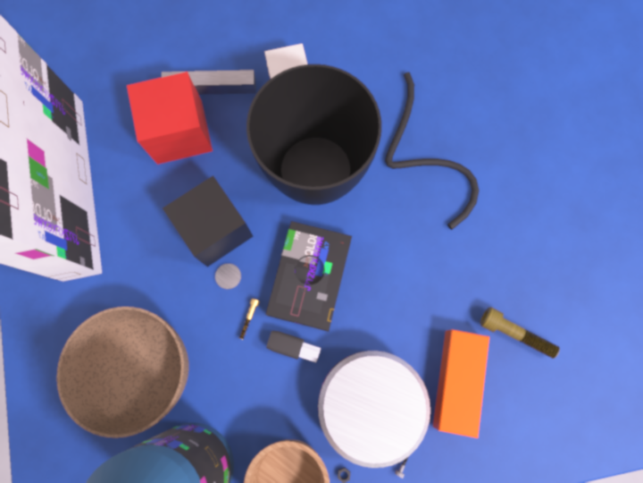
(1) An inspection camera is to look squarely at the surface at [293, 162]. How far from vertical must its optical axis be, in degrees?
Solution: approximately 0 deg
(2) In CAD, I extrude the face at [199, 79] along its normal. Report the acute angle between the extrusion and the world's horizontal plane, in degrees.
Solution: approximately 90 deg
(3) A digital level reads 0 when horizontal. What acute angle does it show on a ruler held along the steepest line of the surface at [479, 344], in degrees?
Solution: approximately 0 deg
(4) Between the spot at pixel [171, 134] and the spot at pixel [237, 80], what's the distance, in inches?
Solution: approximately 3.5 in
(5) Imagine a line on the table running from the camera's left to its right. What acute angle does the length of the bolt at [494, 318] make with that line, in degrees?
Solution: approximately 28 deg
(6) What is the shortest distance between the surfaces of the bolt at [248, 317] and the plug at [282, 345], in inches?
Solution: approximately 0.8 in
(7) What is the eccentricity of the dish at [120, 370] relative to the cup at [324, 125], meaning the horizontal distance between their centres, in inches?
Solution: approximately 9.0 in
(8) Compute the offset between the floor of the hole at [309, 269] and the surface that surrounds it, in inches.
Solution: approximately 0.3 in
